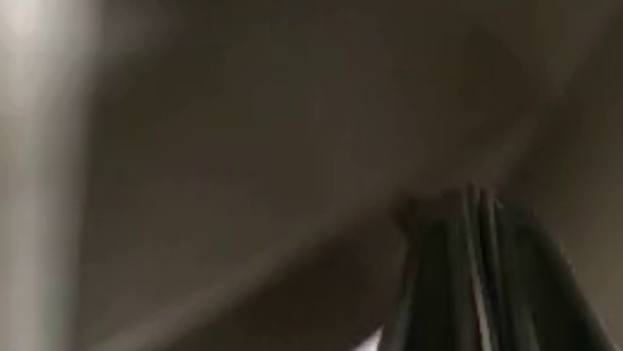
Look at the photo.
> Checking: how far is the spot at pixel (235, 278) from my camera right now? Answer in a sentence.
The depth of the spot at pixel (235, 278) is 361mm.
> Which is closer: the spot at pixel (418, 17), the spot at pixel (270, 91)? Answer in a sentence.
From the camera's viewpoint, the closer of the spot at pixel (418, 17) and the spot at pixel (270, 91) is the spot at pixel (270, 91).
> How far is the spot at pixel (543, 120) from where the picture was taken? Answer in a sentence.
The distance between the lens and the spot at pixel (543, 120) is 514mm.
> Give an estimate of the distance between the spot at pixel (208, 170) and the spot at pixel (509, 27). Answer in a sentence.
Measured in 3D, the distance from the spot at pixel (208, 170) to the spot at pixel (509, 27) is 237mm.
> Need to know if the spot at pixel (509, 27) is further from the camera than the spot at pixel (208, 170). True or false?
true
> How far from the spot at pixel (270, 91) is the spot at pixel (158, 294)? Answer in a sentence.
A straight line from the spot at pixel (158, 294) to the spot at pixel (270, 91) would be 146mm long.
